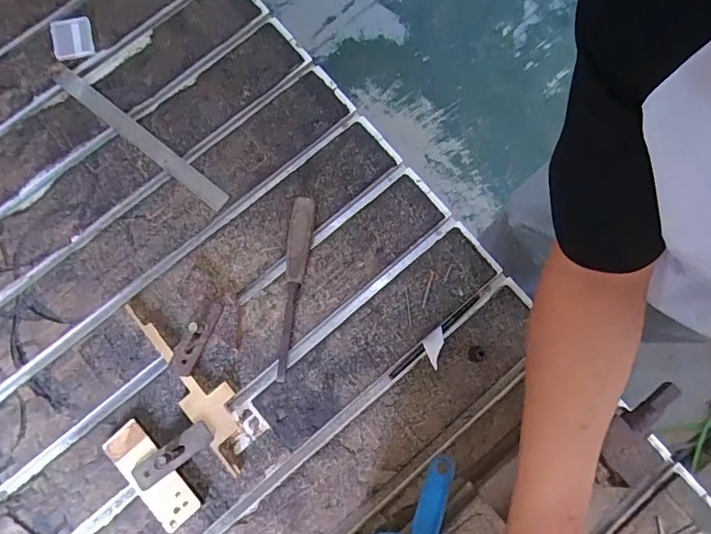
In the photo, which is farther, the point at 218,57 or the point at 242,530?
the point at 218,57

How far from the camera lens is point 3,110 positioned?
2.178 ft

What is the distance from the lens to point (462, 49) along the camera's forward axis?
1536 mm

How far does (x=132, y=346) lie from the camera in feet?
1.971

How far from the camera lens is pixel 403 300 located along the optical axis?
608 mm

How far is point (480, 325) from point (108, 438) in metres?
0.478

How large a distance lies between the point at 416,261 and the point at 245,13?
440 millimetres

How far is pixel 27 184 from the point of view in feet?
2.099

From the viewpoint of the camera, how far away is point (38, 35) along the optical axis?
667 mm

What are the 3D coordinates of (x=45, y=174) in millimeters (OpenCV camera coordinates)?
(-421, -125, 642)

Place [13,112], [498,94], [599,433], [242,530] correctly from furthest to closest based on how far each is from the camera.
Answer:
[498,94] > [13,112] > [242,530] > [599,433]

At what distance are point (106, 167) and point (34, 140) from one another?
112mm

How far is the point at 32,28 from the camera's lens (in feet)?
2.179

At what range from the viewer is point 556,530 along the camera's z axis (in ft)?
1.244

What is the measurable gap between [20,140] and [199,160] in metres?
0.252

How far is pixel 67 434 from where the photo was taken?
58.1cm

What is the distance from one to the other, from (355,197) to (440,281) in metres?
0.160

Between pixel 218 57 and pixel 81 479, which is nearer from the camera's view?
pixel 81 479

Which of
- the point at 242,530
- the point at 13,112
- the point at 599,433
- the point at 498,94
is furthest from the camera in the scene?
the point at 498,94

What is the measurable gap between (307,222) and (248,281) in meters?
0.108

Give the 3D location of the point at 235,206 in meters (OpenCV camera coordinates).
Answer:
(-0.162, -0.081, 0.636)

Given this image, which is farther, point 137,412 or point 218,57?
point 218,57

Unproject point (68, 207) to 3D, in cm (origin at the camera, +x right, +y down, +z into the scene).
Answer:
(-38.2, -7.9, 63.1)
